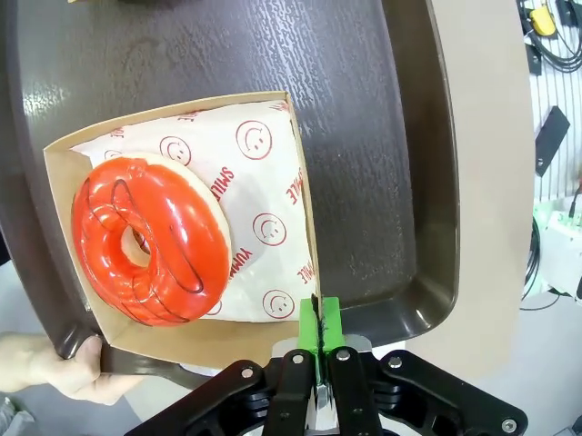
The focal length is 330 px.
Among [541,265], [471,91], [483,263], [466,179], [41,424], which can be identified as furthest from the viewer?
[41,424]

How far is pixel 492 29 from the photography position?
338 mm

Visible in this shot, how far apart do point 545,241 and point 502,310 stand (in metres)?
0.213

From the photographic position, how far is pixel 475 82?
364mm

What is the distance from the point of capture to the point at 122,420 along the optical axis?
1810 millimetres

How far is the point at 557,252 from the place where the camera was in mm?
517

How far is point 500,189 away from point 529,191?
0.063 metres

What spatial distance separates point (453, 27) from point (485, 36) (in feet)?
0.172

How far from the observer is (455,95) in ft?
1.217

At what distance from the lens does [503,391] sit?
5.657ft

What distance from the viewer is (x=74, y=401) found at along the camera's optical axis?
1.776m

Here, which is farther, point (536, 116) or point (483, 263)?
point (536, 116)

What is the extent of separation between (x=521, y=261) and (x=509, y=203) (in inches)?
4.46

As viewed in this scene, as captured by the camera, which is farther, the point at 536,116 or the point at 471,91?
the point at 536,116

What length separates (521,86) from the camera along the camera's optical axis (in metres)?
0.363

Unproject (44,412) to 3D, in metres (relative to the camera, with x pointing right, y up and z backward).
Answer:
(-2.087, -1.614, -1.876)

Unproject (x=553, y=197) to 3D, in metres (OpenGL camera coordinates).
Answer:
(0.583, 0.056, -0.565)
